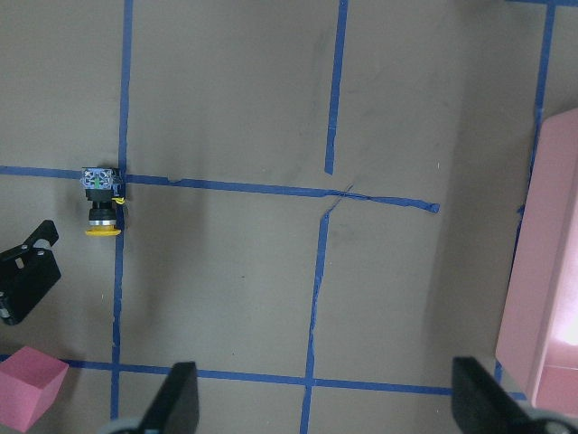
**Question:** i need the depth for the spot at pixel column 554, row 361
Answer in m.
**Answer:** 0.521m

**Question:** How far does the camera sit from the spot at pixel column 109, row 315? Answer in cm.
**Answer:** 51.6cm

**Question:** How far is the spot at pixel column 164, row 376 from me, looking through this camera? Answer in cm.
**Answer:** 52.7cm

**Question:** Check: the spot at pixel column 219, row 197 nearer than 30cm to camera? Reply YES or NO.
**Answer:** NO

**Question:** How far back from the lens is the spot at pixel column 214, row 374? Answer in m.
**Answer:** 0.527m

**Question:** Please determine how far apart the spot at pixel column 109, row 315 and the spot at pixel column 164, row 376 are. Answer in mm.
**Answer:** 103mm

